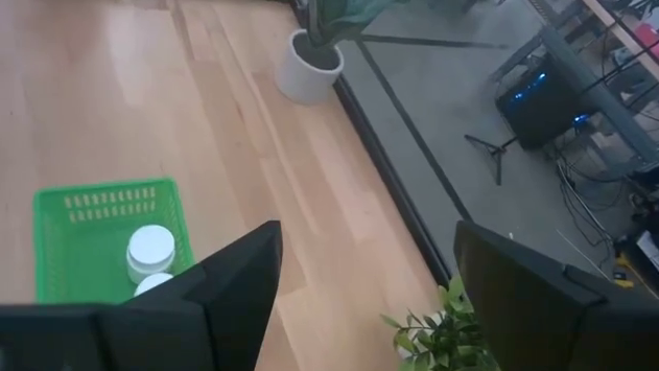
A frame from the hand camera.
1. What's the difference between how far the spot at 581,91 is and how far the spot at 113,119 is from the camera?
204.0 cm.
2. At what distance from the camera does the spot at 433,174 appear?
210.4 cm.
3. Distance from the spot at 99,72 to the spot at 416,18?
312.3 cm.
